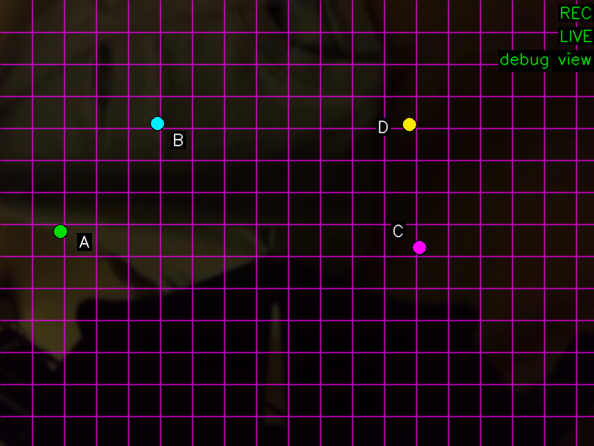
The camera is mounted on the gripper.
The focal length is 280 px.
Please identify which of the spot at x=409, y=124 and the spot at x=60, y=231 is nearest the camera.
The spot at x=409, y=124.
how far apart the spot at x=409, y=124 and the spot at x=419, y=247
About 81 mm.
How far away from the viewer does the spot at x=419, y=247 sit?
About 181 mm.
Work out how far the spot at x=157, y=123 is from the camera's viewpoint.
About 183 mm.
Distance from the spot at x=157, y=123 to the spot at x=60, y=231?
About 183 mm.
